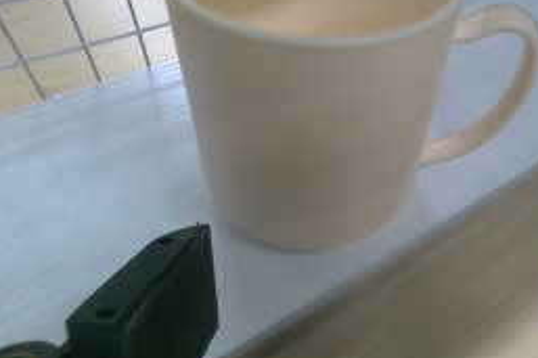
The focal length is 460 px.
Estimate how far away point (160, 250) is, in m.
0.09
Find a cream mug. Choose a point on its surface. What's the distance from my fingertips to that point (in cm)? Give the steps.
Where the fingertips would meet: at (378, 252), depth ~ 11.4 cm
Cream mug: at (312, 49), depth ~ 10.1 cm
Forward = object depth - fingertip depth = 10.1 - 11.4 = -1.3 cm
Right of the fingertips ~ -1.6 cm
Down from the fingertips ~ -4.6 cm
Straight-line distance = sqrt(forward**2 + right**2 + down**2) = sqrt((-1.3)**2 + (-1.6)**2 + (-4.6)**2) = 5.0 cm
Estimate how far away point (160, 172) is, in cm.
19.0
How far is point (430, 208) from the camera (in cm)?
19.0
